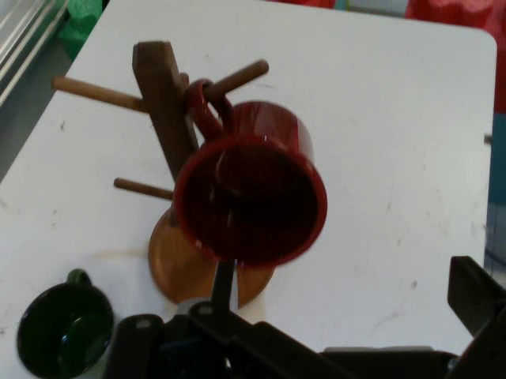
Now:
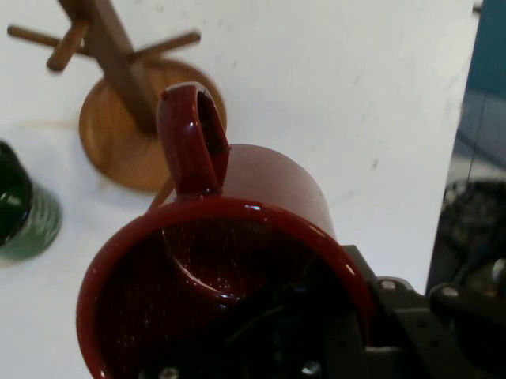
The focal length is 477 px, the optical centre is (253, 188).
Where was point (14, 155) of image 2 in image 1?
[89, 280]
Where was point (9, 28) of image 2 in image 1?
[116, 181]
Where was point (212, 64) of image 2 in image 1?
hidden
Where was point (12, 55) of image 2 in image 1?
[86, 194]
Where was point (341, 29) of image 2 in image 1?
[370, 163]
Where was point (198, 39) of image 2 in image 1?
hidden
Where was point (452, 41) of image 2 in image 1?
[469, 171]
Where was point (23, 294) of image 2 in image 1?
out of view
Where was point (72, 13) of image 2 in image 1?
[175, 176]
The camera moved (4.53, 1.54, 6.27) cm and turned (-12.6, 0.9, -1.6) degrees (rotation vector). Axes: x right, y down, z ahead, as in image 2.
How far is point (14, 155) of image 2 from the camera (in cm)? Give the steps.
Match in image 1: (89, 280)
Lens distortion: small
Without the rotation = (89, 280) rotated by (12.6, -0.9, 1.6) degrees = (82, 170)
Disparity in x = 82 - 14 = 68 px
Pixels from centre = 82 - 253 = -171 px
Depth = (focal length × move right - pixels from centre × move ahead) / disparity = (477 × 4.53 - (-171) × 6.27) / 68 = (2160.81 - (-1072.17)) / 68 = 3232.98 / 68 = 47.5 cm
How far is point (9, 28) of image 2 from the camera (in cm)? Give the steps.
Match in image 1: (116, 181)
Lens distortion: small
Without the rotation = (116, 181) rotated by (12.6, -0.9, 1.6) degrees = (105, 70)
Disparity in x = 105 - 9 = 96 px
Pixels from centre = 105 - 253 = -148 px
Depth = (focal length × move right - pixels from centre × move ahead) / disparity = (477 × 4.53 - (-148) × 6.27) / 96 = (2160.81 - (-927.96)) / 96 = 3088.77 / 96 = 32.2 cm
